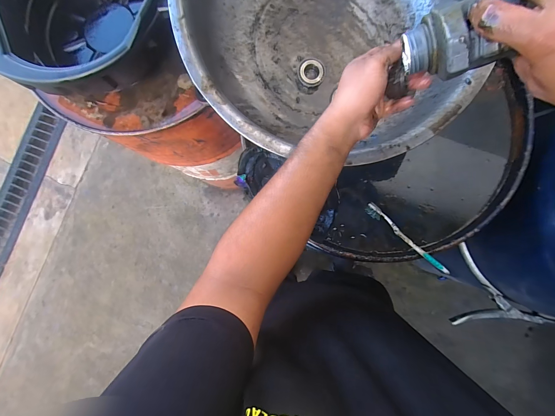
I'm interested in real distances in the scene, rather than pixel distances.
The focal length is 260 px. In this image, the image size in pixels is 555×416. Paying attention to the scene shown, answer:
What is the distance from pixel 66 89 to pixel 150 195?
100.0 cm

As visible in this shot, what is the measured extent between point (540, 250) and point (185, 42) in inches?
30.41

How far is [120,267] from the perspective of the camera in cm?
143.6

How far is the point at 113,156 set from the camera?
1.571 meters

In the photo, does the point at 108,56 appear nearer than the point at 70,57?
Yes

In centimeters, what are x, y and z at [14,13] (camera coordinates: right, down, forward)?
(-55.3, -41.0, 54.0)

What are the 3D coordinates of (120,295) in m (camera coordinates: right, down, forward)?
(-0.861, 0.482, 1.406)

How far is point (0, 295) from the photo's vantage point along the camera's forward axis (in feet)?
5.012

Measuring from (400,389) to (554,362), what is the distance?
177.7cm

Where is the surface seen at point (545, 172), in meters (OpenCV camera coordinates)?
(0.531, -0.071, 0.508)

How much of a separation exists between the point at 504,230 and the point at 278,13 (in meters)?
0.701

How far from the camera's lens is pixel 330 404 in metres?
0.192

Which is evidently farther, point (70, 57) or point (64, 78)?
point (70, 57)

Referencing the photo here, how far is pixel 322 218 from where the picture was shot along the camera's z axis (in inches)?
20.00

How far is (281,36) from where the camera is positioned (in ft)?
1.752

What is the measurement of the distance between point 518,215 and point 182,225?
1392mm

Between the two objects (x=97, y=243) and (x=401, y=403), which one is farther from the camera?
(x=97, y=243)

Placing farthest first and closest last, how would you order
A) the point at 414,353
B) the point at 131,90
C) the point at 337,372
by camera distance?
the point at 131,90
the point at 414,353
the point at 337,372

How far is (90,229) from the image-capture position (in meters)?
1.460

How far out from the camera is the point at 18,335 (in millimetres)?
1471

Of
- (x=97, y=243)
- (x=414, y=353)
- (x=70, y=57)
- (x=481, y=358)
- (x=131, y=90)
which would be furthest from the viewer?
(x=97, y=243)

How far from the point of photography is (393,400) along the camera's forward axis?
21.1 cm

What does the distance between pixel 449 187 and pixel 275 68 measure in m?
0.427
